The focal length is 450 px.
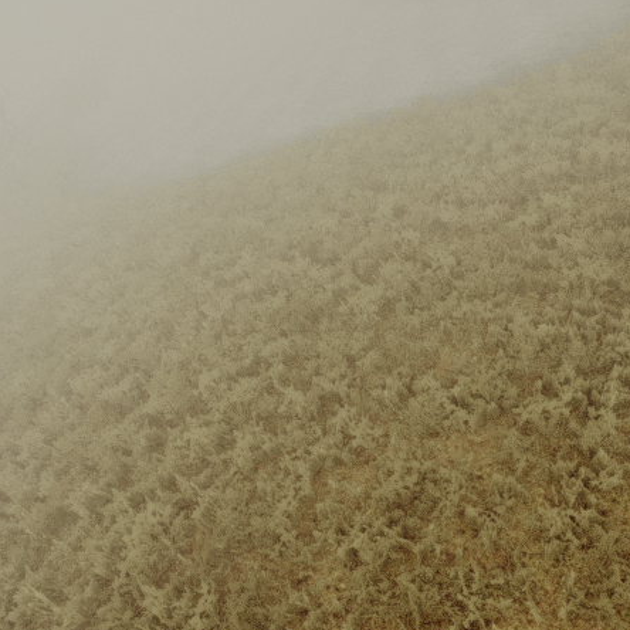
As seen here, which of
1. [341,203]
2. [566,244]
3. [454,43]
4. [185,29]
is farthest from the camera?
[185,29]

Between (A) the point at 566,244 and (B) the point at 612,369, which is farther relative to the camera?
(A) the point at 566,244

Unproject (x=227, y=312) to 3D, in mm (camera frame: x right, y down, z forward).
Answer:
(-1764, -59, 9421)

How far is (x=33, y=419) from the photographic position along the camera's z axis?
8405 millimetres

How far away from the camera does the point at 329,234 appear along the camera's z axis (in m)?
9.56

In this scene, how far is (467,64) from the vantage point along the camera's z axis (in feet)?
50.5

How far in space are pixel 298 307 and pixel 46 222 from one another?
42.5 feet

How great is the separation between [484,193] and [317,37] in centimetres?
2443

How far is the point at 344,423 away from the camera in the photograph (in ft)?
20.1

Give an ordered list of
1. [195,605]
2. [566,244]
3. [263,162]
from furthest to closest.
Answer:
[263,162]
[566,244]
[195,605]

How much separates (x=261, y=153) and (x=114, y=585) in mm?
13405

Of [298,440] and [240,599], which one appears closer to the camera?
[240,599]

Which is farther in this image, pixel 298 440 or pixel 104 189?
pixel 104 189

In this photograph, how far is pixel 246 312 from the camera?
849 centimetres

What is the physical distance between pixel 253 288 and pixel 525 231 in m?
5.24

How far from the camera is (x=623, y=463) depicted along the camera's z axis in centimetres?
479

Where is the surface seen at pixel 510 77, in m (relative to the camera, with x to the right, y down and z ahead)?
(5.95, -7.24, 13.25)

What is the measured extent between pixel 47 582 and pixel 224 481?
2548 millimetres

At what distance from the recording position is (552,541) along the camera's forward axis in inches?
174

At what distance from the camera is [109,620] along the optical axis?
5.19m

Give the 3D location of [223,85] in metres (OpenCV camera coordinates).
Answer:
(-5.28, -13.40, 26.34)

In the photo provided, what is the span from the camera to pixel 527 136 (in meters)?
9.60

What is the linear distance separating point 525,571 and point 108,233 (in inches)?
530
